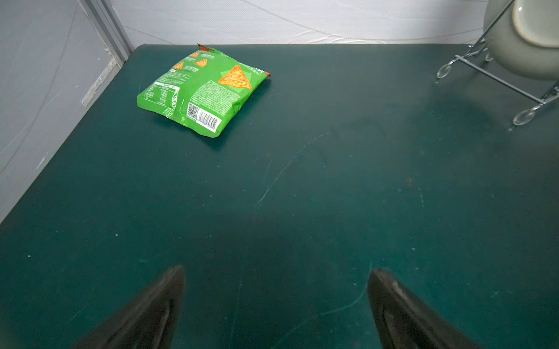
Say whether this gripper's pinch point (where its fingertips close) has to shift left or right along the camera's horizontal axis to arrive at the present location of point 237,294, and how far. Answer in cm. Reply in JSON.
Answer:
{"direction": "left", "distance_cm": 3.1}

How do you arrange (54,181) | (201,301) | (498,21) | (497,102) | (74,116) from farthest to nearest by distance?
(74,116), (497,102), (498,21), (54,181), (201,301)

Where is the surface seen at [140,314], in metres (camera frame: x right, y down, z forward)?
(-0.048, 0.047, 0.068)

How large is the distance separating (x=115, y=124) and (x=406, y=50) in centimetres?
47.1

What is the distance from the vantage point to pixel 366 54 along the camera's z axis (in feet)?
1.114

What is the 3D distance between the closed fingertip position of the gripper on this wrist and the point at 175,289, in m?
0.049

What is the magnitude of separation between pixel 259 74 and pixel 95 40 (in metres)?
0.310

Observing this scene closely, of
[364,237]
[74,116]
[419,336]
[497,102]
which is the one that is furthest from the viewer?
[74,116]

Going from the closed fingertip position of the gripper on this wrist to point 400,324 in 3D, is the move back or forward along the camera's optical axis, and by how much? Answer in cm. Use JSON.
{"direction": "back", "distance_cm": 2.2}

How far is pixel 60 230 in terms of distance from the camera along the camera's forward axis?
17.8 centimetres

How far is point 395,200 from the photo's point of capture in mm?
191

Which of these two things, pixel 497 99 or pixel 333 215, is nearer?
pixel 333 215

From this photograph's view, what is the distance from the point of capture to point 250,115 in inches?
10.12

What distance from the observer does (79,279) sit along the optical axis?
157mm

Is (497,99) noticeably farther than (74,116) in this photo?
No

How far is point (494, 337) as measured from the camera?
0.136 metres

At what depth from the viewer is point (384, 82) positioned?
0.297m

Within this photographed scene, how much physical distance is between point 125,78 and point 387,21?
0.458 meters

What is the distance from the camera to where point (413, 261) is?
0.531ft

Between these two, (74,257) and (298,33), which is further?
(298,33)

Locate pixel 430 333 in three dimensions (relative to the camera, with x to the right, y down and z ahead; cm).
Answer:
(4.4, 4.4, 5.6)

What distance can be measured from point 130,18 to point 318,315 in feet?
1.667

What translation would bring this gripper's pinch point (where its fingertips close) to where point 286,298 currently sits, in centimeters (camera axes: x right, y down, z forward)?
(0.7, 4.1, 5.4)

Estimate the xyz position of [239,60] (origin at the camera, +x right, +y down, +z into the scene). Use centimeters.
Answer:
(-6.3, -17.4, 33.1)

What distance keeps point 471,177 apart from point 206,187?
27.6cm

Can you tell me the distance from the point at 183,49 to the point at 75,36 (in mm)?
158

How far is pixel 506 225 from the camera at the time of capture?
0.582 feet
